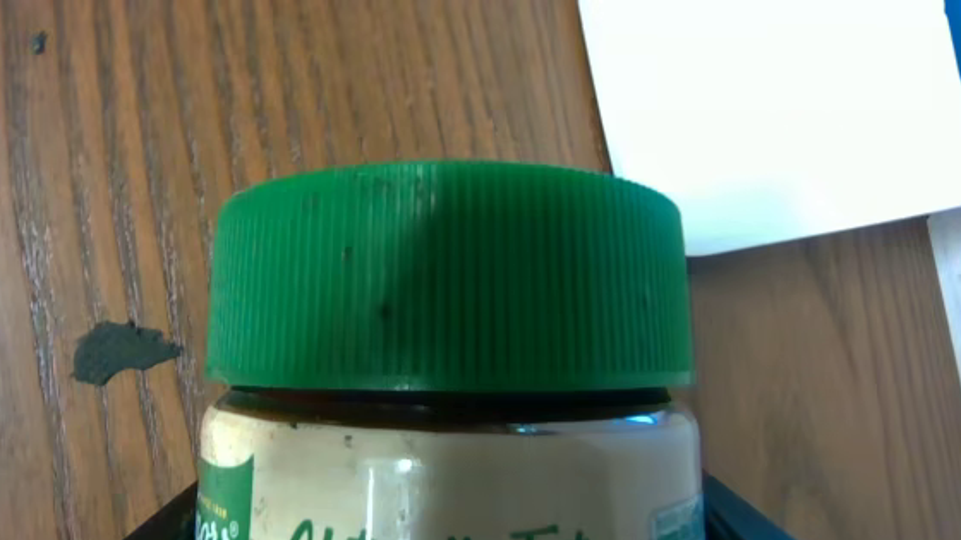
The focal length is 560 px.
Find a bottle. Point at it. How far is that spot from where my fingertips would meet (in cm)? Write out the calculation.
Where the fingertips would meet: at (431, 510), depth ≈ 9.5 cm
Bottle: at (450, 460), depth ≈ 5.2 cm
Forward = object depth − fingertip depth = 5.2 − 9.5 = -4.3 cm
Right of the fingertips ≈ 0.2 cm
Down from the fingertips ≈ -2.1 cm
Distance = √(forward² + right² + down²) = √((-4.3)² + 0.2² + (-2.1)²) = 4.8 cm
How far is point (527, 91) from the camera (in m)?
0.136
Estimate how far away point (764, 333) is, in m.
0.164
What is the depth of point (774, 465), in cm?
16.1
